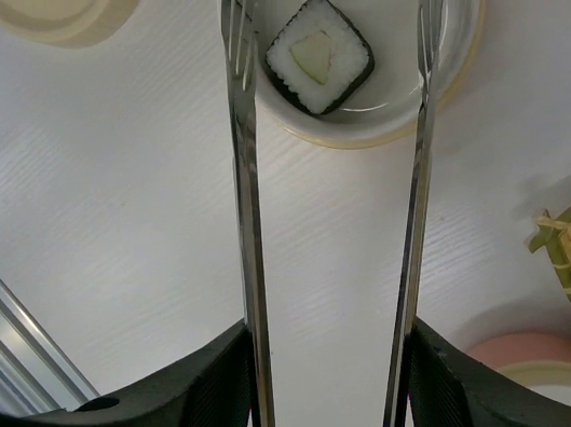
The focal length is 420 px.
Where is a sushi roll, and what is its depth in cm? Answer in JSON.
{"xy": [320, 58], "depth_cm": 19.6}
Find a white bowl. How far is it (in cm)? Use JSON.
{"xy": [379, 124], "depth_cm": 19.5}
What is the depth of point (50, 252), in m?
0.302
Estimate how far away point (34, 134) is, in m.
0.271
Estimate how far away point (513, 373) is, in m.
0.228
